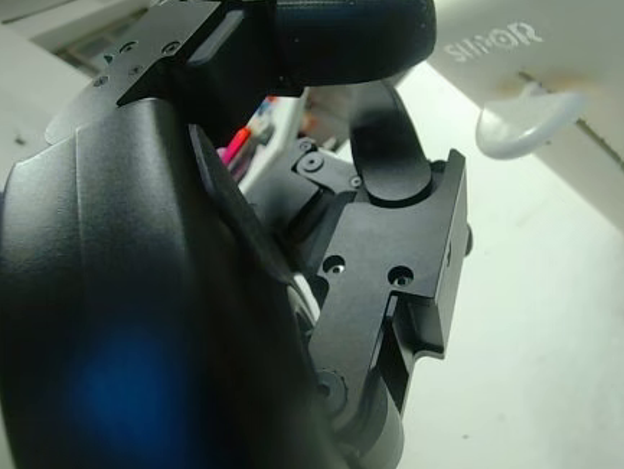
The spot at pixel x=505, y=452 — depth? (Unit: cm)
22.8 centimeters.
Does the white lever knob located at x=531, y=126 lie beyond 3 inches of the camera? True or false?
True.
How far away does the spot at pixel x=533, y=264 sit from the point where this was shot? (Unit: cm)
26.9 centimeters.
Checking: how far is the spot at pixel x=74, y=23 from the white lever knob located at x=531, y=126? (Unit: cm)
390.3 centimeters.
